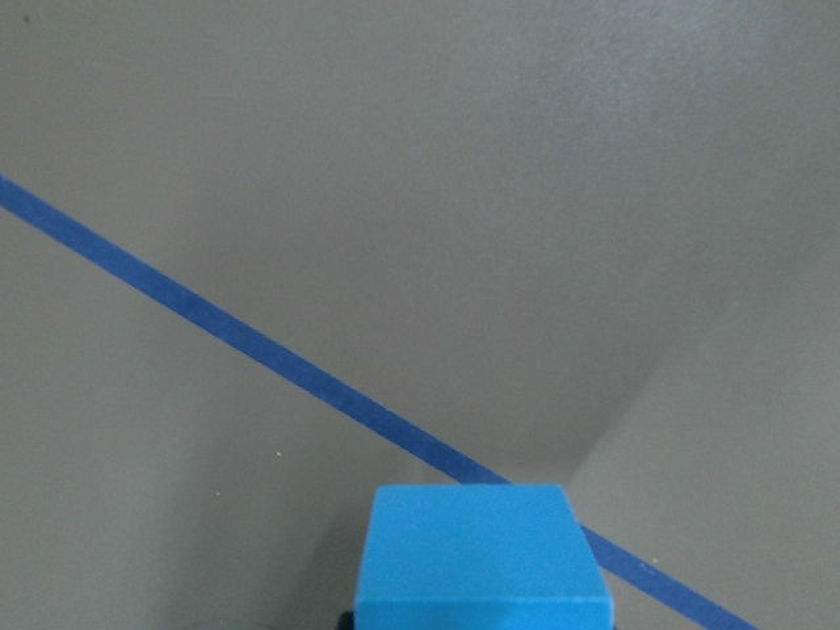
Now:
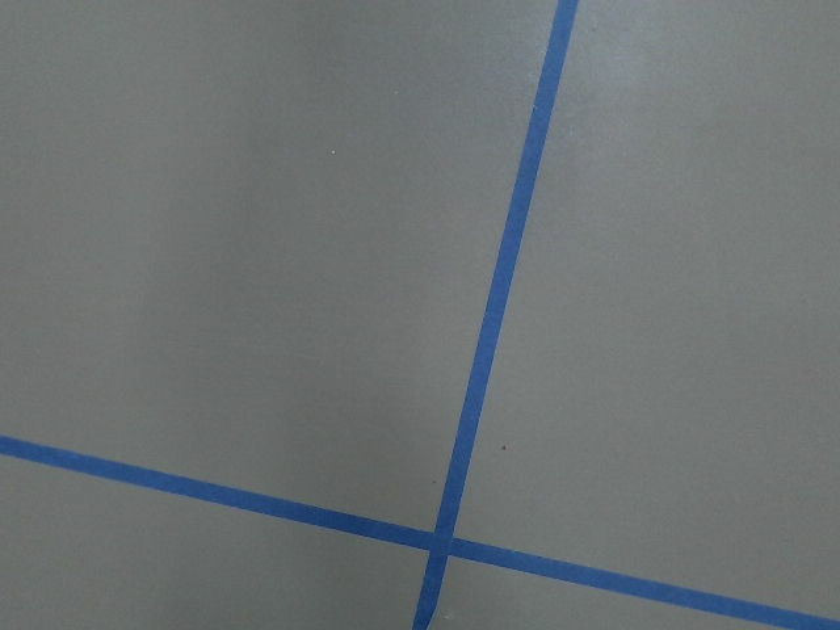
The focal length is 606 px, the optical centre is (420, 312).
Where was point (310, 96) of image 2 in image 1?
out of view
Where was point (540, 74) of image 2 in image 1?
out of view
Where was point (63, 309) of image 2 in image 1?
out of view
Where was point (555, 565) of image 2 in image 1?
[63, 222]
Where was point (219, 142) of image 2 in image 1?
out of view
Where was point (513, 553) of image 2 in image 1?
[11, 187]
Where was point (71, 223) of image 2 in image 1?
out of view
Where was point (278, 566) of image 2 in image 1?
out of view
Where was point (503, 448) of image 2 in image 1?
[33, 30]
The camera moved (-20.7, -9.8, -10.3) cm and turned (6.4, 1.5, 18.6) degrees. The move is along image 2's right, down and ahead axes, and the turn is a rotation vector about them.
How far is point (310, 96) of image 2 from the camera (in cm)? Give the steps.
Match in image 1: out of view, so can't triangulate
Depth by eye ≈ 31.7 cm
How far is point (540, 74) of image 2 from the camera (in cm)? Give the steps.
Match in image 1: out of view, so can't triangulate
Depth by eye ≈ 31.5 cm
